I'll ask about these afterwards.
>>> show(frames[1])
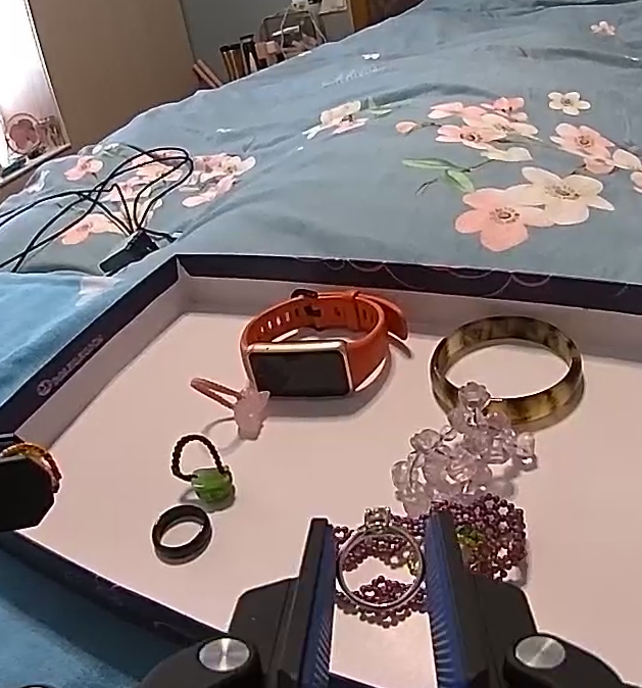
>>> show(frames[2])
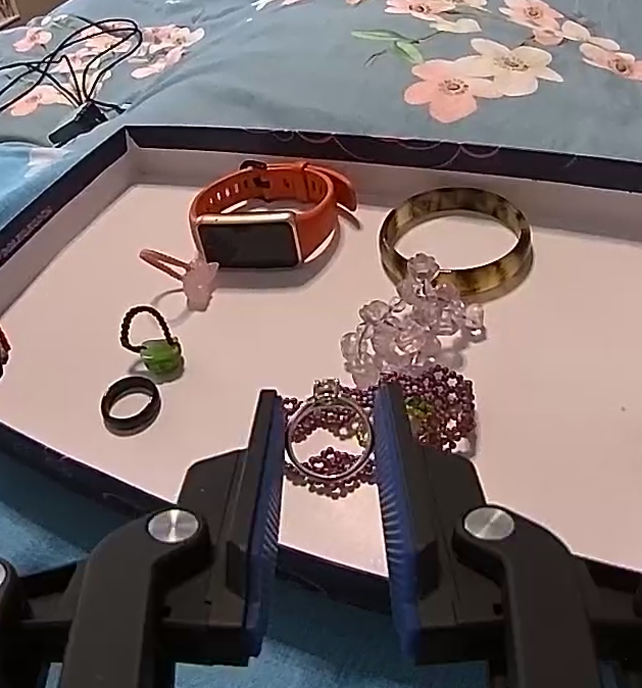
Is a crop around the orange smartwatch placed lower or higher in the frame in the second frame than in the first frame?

higher

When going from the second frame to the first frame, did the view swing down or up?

up

